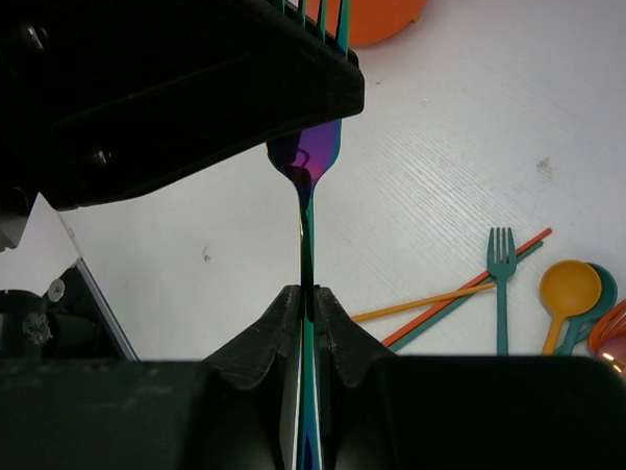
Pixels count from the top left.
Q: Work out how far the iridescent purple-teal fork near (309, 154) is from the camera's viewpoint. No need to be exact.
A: 0.13 m.
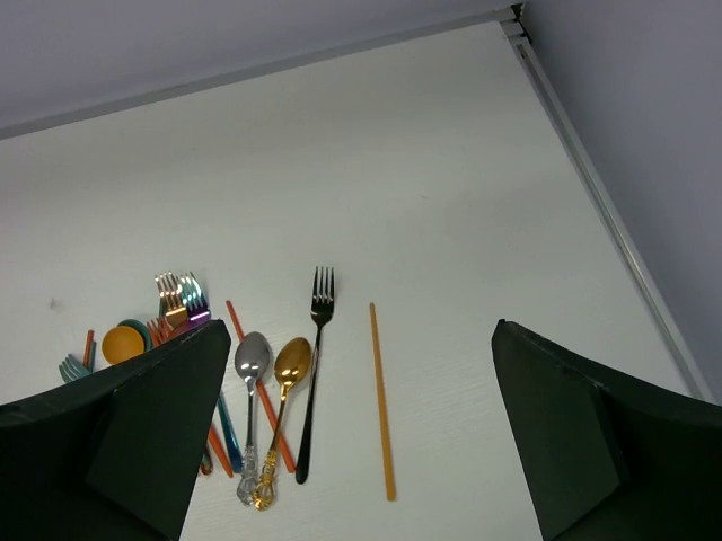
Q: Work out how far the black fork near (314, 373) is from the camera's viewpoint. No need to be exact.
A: 0.44 m.
